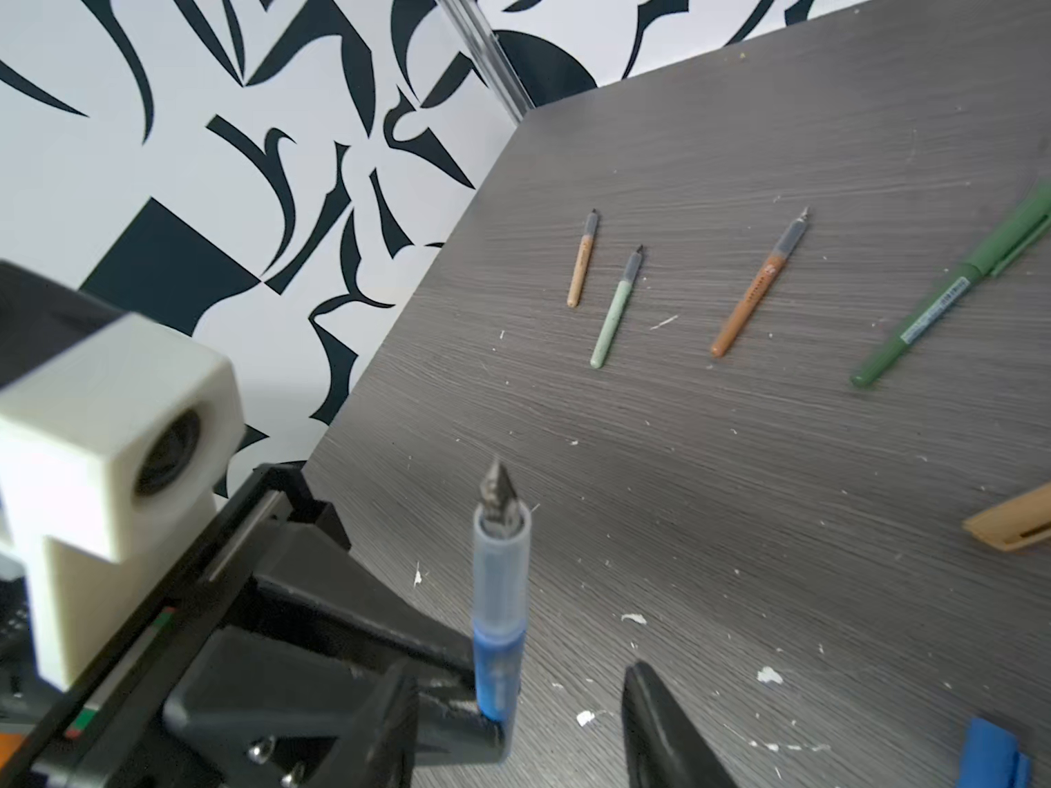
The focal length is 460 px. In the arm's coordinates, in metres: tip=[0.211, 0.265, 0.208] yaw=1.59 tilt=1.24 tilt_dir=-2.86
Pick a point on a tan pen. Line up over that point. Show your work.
Tan pen: at (774, 263)
Going straight down, the gripper lands at: (765, 758)
Error right in the image ≈ 0.096 m
Error up in the image ≈ 0.267 m
Image right, in the arm's axes = (cos(yaw), sin(yaw)) = (cos(1.59), sin(1.59)) = (-0.019, 1.000)
Image up, in the arm's axes = (-sin(yaw), cos(yaw)) = (-1.000, -0.019)
Move = error right × image right + error up × image up = 0.096 × (-0.019, 1.000) + 0.267 × (-1.000, -0.019) = (-0.269, 0.091) m
Goal = tip + move = (0.211, 0.265) + (-0.269, 0.091) = (-0.058, 0.356) m
Length of the move = √((-0.269)² + 0.091²) = 0.284 m
Lined up before the move (within 0.02 m)? 0.284 ≥ 0.02, so no
